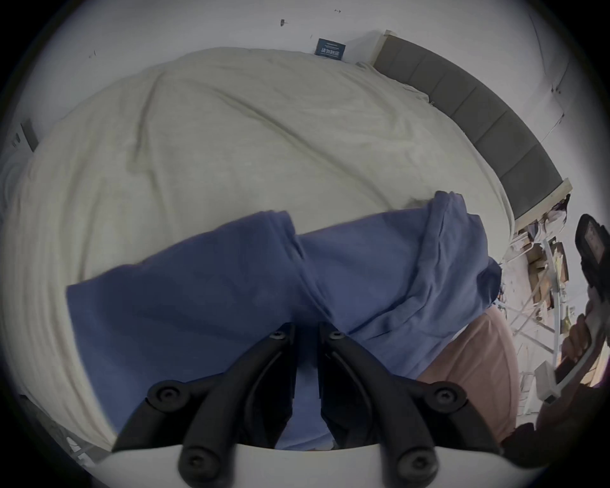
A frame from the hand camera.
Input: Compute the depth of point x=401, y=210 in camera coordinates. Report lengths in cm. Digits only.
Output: 18.5
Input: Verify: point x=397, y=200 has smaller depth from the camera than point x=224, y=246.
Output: No.
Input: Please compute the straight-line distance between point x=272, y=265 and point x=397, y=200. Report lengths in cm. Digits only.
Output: 17.4
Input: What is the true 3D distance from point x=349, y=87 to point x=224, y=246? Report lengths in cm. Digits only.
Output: 49.5
